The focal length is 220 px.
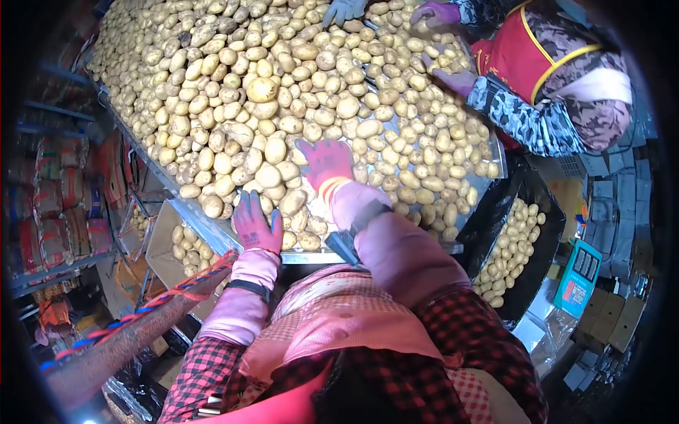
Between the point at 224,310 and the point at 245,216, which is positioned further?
the point at 245,216

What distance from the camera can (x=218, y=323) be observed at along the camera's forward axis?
278 mm

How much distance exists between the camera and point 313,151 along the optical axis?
411 mm

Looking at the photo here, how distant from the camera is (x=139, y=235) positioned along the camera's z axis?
0.672 m

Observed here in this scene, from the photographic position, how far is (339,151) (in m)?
0.416

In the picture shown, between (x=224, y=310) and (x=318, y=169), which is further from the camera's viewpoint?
(x=318, y=169)

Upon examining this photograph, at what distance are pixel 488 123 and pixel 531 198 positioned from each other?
1.086ft

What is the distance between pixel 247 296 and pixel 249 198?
21.1 centimetres

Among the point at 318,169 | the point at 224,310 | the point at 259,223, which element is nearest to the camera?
the point at 224,310

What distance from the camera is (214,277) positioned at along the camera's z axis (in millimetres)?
335

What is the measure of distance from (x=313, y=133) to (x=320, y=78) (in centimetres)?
14.2

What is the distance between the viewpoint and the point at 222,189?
1.506 feet

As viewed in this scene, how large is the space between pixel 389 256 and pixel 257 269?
0.252 meters

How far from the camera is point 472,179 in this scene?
0.540 metres

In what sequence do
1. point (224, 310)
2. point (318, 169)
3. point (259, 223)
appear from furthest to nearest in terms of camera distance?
point (259, 223), point (318, 169), point (224, 310)

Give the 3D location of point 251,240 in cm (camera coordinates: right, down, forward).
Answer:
(-18.2, 5.2, 44.9)

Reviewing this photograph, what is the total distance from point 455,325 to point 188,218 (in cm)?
61.2

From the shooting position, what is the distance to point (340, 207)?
366 millimetres

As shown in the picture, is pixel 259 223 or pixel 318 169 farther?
pixel 259 223

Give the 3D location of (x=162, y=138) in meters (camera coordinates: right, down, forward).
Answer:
(-0.430, -0.193, 0.389)

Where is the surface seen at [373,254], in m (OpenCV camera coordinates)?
(0.056, 0.056, 0.319)

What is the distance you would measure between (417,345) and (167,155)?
0.630 meters

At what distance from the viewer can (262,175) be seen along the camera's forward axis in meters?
0.435
